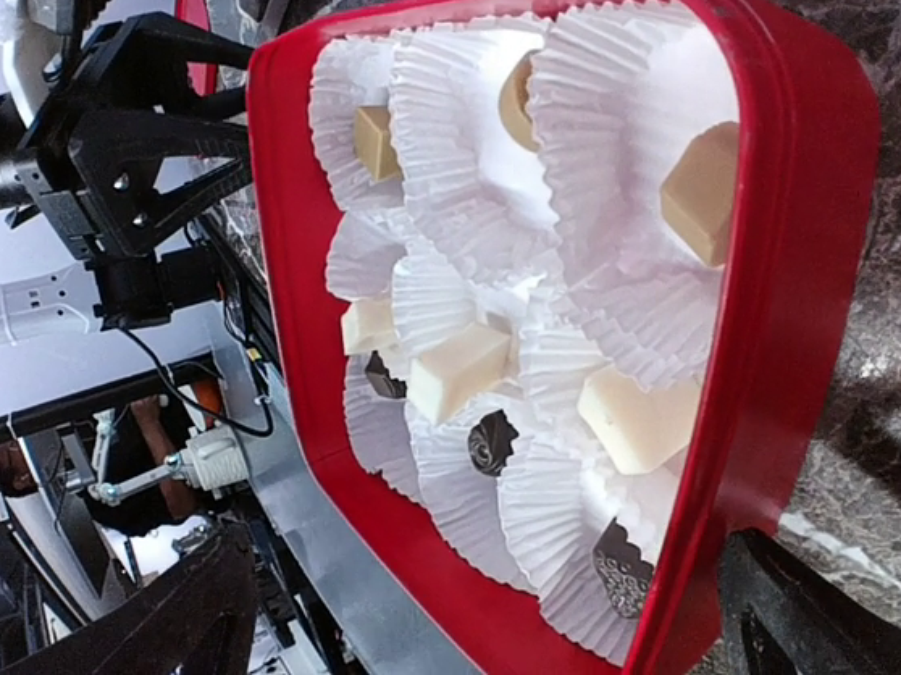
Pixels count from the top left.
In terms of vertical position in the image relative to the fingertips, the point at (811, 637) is further down.
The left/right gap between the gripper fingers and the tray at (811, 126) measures 0.044 m to the right.
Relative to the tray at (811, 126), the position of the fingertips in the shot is lower.
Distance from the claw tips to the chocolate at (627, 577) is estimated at 0.077 m.
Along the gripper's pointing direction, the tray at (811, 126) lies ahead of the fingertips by 0.005 m.
